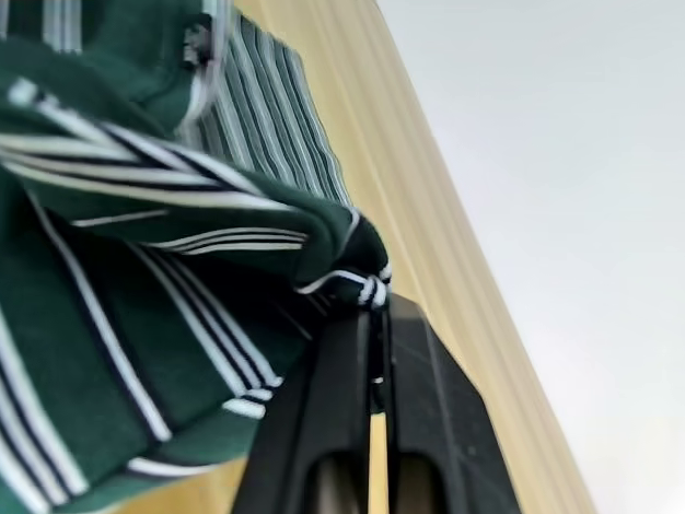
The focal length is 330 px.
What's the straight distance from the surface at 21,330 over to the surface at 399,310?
approx. 0.093 m

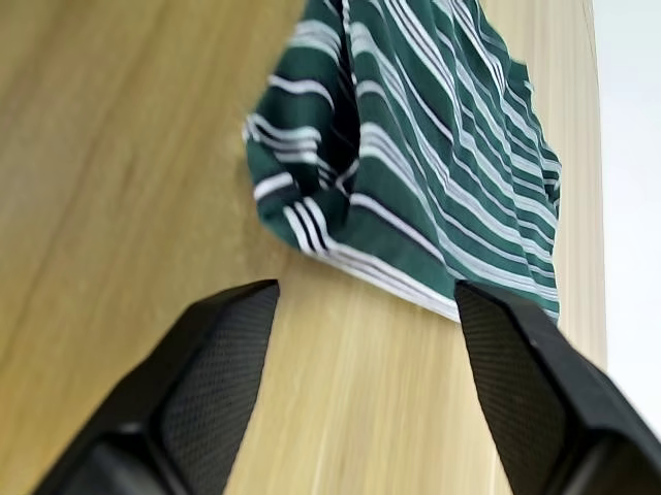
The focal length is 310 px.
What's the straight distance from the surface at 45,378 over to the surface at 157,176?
approx. 0.064 m

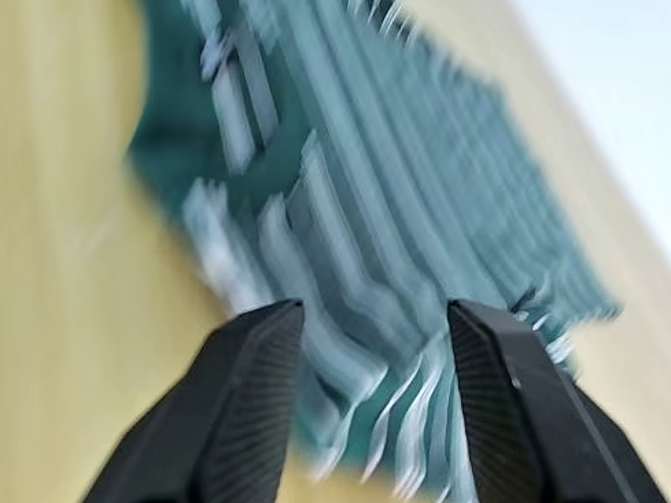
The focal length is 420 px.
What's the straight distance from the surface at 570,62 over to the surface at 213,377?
approx. 0.721 m

